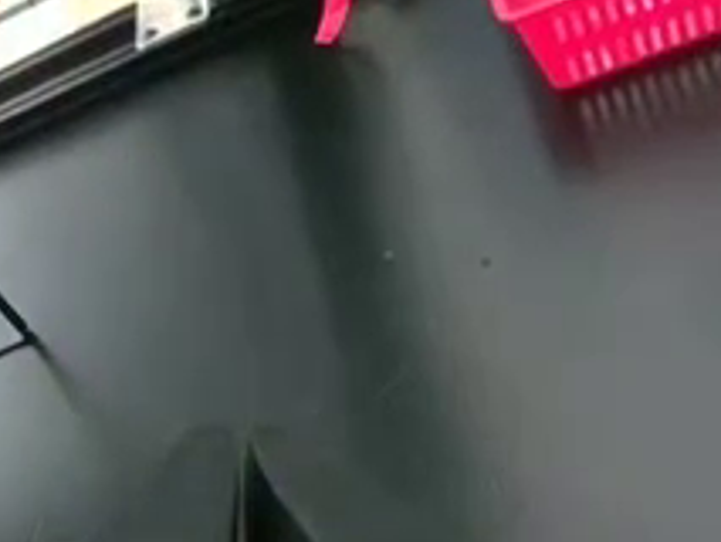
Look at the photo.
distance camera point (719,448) 44 cm.
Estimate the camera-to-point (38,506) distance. 52 cm.
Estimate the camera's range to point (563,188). 56 cm.
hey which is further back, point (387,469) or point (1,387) Point (1,387).
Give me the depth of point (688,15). 55 cm.
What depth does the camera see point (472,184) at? 58 cm.
